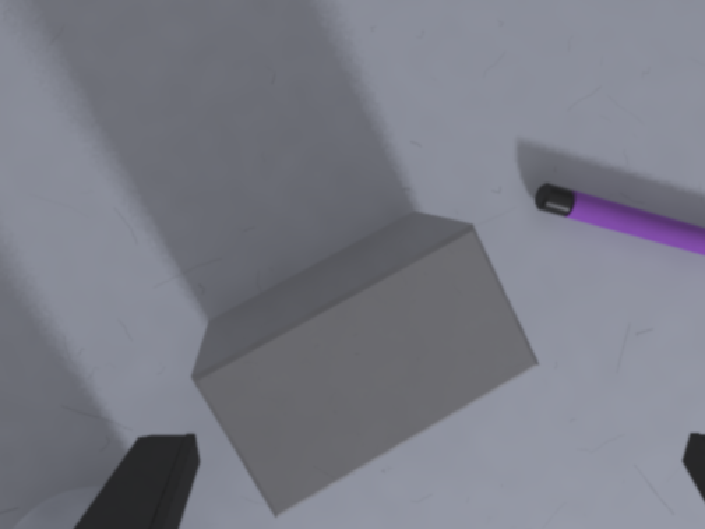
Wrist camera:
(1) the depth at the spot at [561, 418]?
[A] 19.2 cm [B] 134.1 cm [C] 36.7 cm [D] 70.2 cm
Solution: A
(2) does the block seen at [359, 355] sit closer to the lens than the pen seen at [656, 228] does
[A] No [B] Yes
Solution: B
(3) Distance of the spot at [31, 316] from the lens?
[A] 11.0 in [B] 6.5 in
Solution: B
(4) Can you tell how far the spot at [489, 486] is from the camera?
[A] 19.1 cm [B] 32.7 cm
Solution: A
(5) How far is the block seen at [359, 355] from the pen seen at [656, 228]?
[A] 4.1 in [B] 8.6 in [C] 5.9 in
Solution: A
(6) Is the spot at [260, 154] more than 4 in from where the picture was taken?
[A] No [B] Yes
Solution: B
